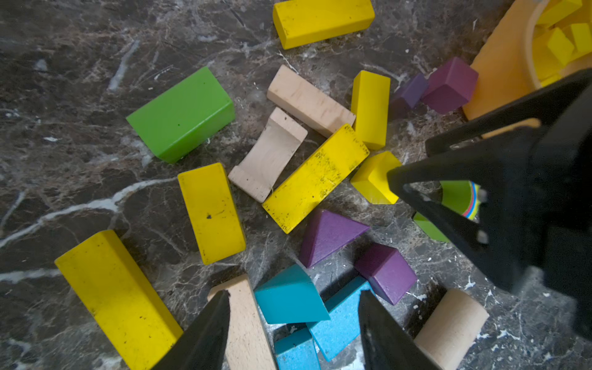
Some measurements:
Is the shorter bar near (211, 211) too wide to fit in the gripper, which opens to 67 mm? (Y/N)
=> N.
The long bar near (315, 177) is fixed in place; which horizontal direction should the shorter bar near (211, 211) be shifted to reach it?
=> right
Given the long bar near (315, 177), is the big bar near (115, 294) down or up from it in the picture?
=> down
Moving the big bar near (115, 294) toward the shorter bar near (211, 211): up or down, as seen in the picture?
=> up
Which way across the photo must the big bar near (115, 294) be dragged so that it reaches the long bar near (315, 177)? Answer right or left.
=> right
